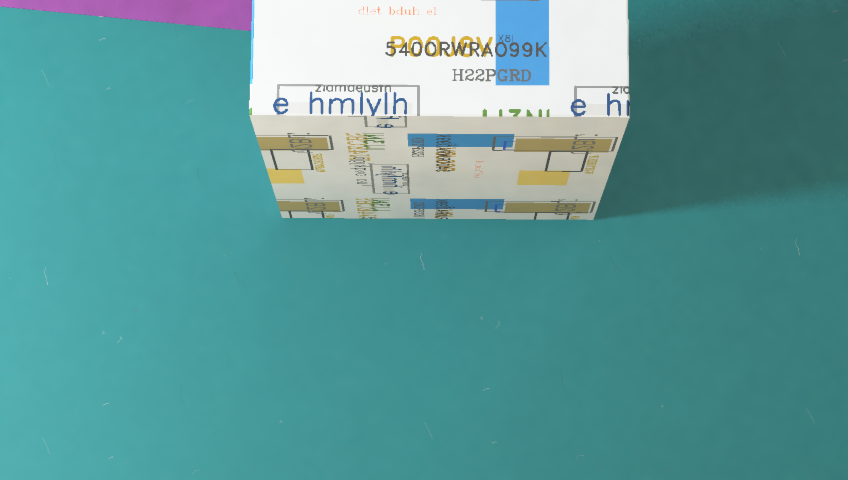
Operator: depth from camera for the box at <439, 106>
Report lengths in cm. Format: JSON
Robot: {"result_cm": 95.3}
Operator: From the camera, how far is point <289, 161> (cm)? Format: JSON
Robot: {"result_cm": 103.8}
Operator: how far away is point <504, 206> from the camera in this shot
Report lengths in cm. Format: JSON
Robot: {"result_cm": 113.3}
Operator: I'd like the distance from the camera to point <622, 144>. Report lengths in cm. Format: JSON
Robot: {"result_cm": 117.4}
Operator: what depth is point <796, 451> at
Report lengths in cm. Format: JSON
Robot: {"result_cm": 113.8}
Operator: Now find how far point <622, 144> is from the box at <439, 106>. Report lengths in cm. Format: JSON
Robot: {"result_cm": 24.5}
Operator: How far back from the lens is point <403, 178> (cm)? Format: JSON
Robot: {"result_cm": 107.2}
